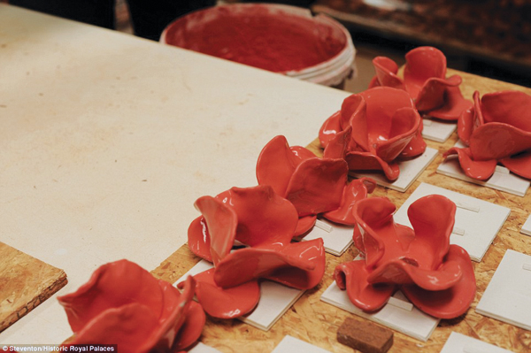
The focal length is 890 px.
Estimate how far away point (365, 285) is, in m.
0.731
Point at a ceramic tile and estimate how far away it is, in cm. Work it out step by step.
Pixel: (266, 303)
Edges: (186, 272), (287, 310)
Size in the image = √((287 − 186)² + (310 − 272)²) = 108 px
Actual size ≈ 8.8 cm
Distance = focal length × actual size / size in the image = 890 × 8.8 / 108 = 72.5 cm
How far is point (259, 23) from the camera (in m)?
1.457
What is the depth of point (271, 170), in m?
0.809
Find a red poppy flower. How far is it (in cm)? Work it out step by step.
Pixel: (261, 252)
Edges: (194, 277), (321, 240)
Size in the image = √((321 − 194)² + (277 − 240)²) = 132 px
Actual size ≈ 11.1 cm
Distance = focal length × actual size / size in the image = 890 × 11.1 / 132 = 74.8 cm
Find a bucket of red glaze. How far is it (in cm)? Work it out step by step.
Pixel: (270, 39)
Edges: (171, 23), (355, 53)
Size in the image = √((355 − 171)² + (53 − 23)²) = 186 px
Actual size ≈ 30.4 cm
Distance = focal length × actual size / size in the image = 890 × 30.4 / 186 = 145.5 cm
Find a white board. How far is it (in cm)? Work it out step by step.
Pixel: (492, 182)
Edges: (441, 163), (528, 188)
Size in the image = √((528 − 441)² + (188 − 163)²) = 91 px
Actual size ≈ 9.1 cm
Distance = focal length × actual size / size in the image = 890 × 9.1 / 91 = 89.0 cm
